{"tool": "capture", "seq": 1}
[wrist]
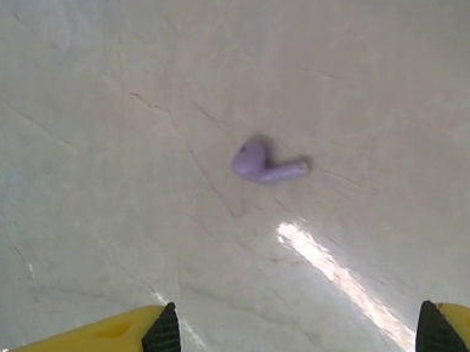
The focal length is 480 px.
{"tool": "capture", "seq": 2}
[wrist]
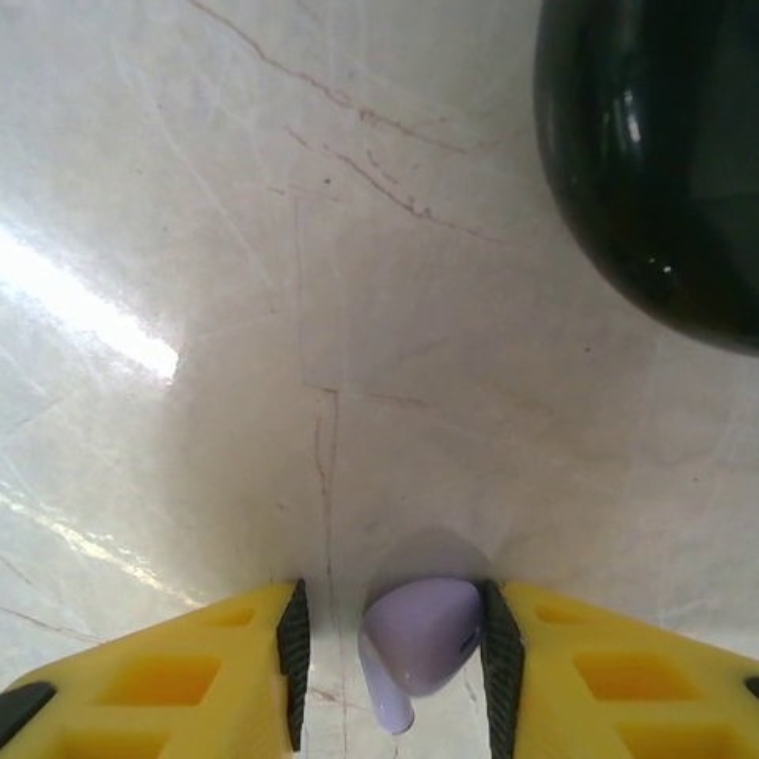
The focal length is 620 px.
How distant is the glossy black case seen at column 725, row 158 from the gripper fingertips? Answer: Around 7.4 cm
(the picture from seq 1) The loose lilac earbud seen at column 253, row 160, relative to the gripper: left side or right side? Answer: Left
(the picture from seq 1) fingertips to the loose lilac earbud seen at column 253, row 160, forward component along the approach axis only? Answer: Around 10.9 cm
